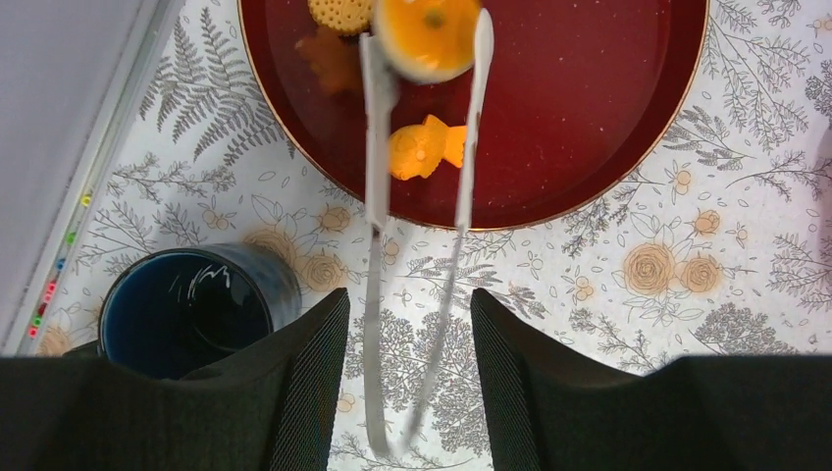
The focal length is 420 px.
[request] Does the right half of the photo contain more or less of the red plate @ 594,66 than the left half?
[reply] more
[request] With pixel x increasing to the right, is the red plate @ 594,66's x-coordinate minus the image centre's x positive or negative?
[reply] positive
